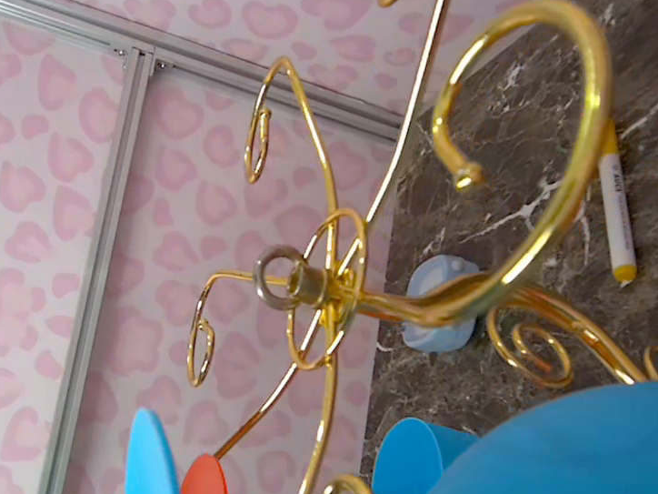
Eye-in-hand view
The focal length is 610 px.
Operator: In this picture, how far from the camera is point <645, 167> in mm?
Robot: 554
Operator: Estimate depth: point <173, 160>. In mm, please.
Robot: 860
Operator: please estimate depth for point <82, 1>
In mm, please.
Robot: 812
